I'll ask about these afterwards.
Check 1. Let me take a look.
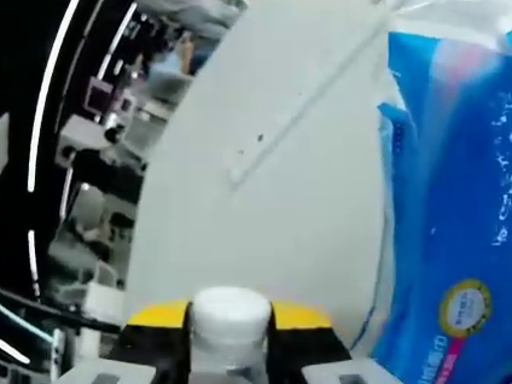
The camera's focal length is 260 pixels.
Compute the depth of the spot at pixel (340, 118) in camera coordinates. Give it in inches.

7.4

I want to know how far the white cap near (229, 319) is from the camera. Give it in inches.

3.4

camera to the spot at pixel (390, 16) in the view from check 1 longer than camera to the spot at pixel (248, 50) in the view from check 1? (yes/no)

No.

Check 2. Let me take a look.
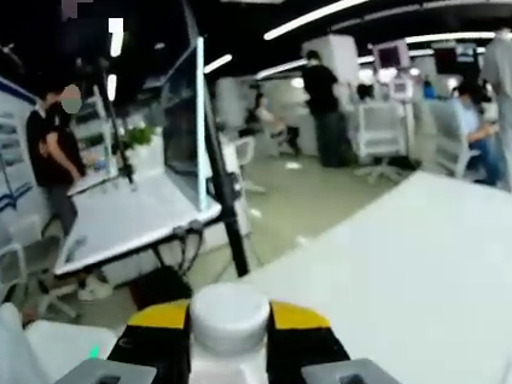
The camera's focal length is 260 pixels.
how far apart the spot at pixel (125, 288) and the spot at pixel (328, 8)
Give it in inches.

180.7

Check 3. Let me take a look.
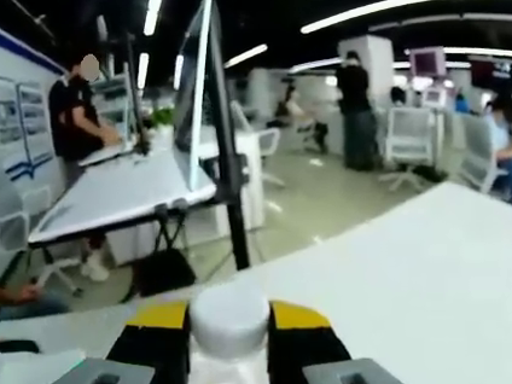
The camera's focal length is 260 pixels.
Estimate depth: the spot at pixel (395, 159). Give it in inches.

91.4

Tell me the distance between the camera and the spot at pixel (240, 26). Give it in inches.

151.2

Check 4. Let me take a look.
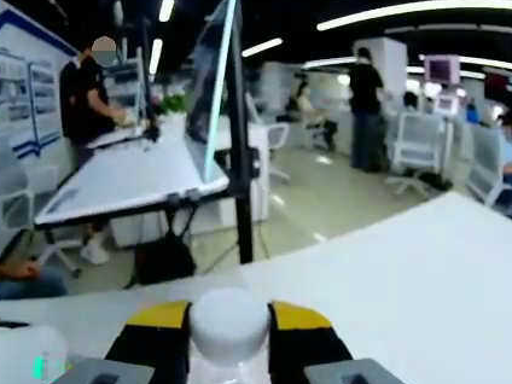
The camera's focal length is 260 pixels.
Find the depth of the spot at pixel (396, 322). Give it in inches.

10.3

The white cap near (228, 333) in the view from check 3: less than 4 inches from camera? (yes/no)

Yes.

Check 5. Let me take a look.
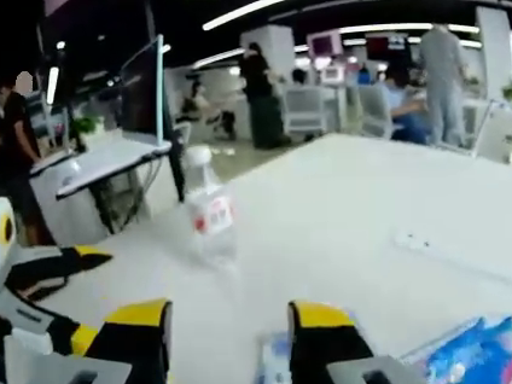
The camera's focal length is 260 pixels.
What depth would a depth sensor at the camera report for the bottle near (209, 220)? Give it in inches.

13.1

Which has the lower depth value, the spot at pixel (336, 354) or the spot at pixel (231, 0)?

spot at pixel (336, 354)

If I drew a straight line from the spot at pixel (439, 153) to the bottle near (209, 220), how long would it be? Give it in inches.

30.6

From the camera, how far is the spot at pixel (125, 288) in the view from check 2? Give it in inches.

61.7

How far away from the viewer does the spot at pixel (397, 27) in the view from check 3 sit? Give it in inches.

147.1

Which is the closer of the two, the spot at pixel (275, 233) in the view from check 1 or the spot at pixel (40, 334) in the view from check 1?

spot at pixel (275, 233) in the view from check 1

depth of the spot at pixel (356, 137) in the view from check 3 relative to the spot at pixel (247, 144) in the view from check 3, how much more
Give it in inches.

53.7

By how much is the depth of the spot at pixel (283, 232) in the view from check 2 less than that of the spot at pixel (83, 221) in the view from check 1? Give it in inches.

69.1

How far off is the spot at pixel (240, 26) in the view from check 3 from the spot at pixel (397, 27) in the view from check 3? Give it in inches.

124.7

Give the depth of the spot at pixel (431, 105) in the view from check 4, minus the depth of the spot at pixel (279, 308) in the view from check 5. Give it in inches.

87.3

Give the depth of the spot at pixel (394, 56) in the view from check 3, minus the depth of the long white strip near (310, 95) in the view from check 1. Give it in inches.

152.0

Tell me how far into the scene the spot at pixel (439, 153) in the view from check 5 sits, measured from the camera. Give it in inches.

26.7

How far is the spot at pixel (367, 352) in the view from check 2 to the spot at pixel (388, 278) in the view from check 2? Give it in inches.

5.8

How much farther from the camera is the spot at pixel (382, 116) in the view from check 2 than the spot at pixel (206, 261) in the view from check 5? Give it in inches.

80.3

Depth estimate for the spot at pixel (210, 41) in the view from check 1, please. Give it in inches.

82.4

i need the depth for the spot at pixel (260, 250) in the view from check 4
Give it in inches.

68.0

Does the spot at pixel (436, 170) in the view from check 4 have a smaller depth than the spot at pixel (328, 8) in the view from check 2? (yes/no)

Yes.

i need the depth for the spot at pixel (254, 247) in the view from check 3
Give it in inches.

72.1

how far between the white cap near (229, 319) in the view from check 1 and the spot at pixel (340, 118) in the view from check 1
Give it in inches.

6.5

